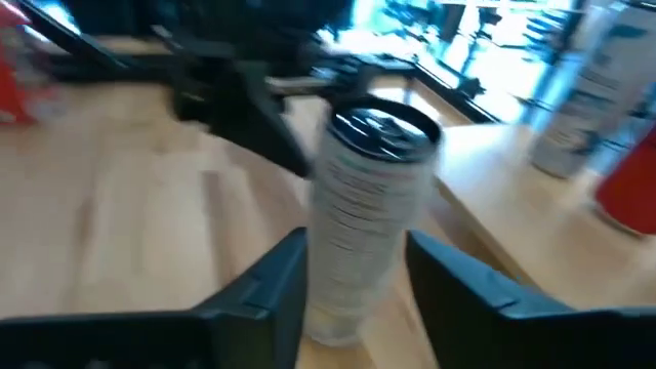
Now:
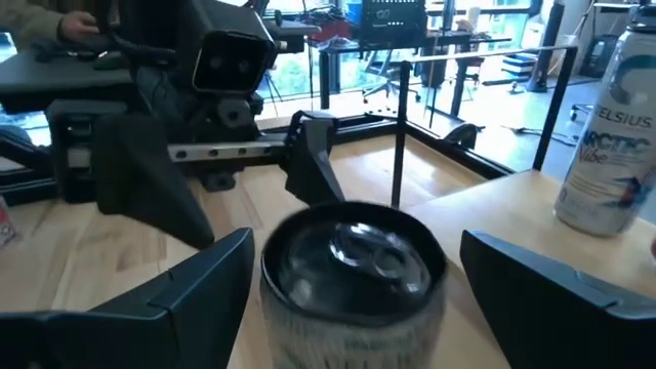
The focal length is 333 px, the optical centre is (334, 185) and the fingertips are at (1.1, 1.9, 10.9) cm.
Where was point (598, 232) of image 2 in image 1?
[555, 173]
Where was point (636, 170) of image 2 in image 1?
[595, 124]
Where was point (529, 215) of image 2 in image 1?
[508, 156]
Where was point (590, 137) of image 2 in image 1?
[570, 94]
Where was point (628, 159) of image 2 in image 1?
[592, 114]
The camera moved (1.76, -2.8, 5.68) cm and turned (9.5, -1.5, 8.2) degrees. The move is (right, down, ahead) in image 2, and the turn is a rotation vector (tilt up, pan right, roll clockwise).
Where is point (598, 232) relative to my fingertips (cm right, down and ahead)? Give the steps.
In image 1: (555, 173)
Lens distortion: small
Without the rotation = (555, 173) rotated by (-9.5, 1.5, -8.2) degrees = (568, 196)
Parallax in y = 196 - 232 = -36 px
Pixels from centre = 196 - 185 = 11 px
Depth = (focal length * move down - pixels from centre * move ahead) / parallax = (333 * (-2.8) - 11 * 5.68) / (-36) = (-932.4 - 62.48) / (-36) = -994.88 / (-36) = 27.6 cm
Right of the camera: about 22.1 cm
Down from the camera: about 3.9 cm
Offset = (right, down, depth) - fingertips = (22.1, 3.9, 27.6) - (1.1, 1.9, 10.9) = (21.0, 2.0, 16.7) cm
Is that point where the fingertips would close? no
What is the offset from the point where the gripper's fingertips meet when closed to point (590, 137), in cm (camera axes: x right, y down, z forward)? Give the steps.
In image 1: (570, 94)
Lens distortion: small
Without the rotation = (570, 94) rotated by (-9.5, 1.5, -8.2) degrees = (562, 118)
Parallax in x = 562 - 590 = -28 px
Pixels from centre = 562 - 334 = 228 px
Depth = (focal length * move right - pixels from centre * move ahead) / parallax = (333 * 1.76 - 228 * 5.68) / (-28) = (586.08 - 1295.04) / (-28) = -708.96 / (-28) = 25.3 cm
Right of the camera: about 19.7 cm
Down from the camera: about -3.7 cm
Offset = (right, down, depth) - fingertips = (19.7, -3.7, 25.3) - (1.1, 1.9, 10.9) = (18.6, -5.6, 14.4) cm
Is that point where the fingertips would close? no
